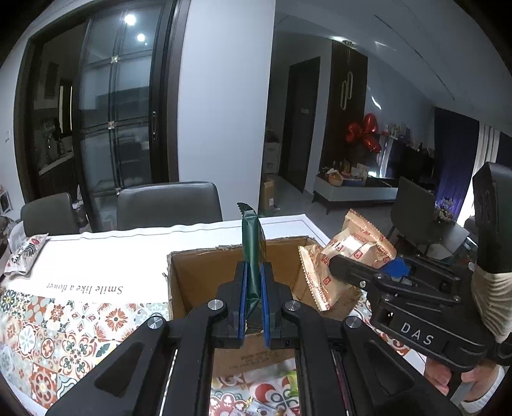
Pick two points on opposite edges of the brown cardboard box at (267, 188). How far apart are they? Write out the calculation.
Real span: about 27.9 cm
Endpoints: (266, 210), (268, 177)
Span in pixels = sqrt((268 - 266)^2 + (210 - 177)^2) = 33 px
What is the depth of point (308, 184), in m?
2.79
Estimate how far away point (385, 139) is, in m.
2.46
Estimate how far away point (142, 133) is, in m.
1.12
